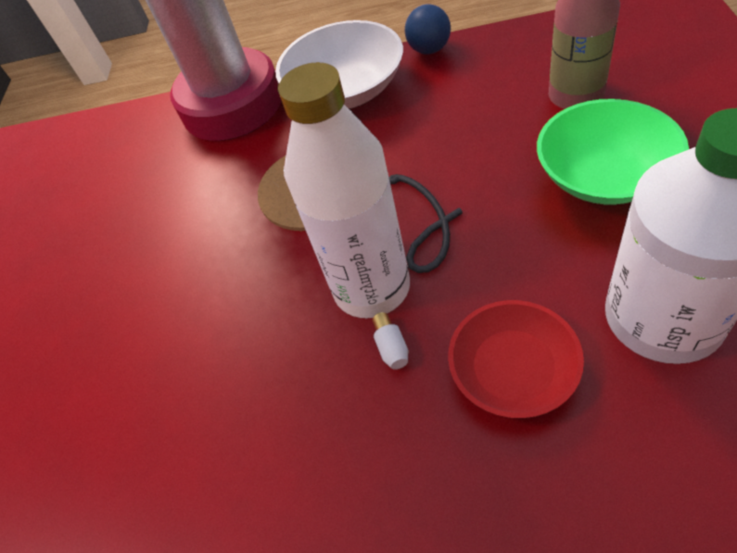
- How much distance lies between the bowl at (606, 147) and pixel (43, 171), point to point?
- 50 cm
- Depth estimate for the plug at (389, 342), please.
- 37 cm
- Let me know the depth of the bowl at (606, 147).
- 45 cm
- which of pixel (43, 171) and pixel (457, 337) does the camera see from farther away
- Pixel (43, 171)
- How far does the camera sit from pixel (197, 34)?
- 47 cm
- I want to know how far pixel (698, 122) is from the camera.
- 45 cm
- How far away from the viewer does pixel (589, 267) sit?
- 39 cm
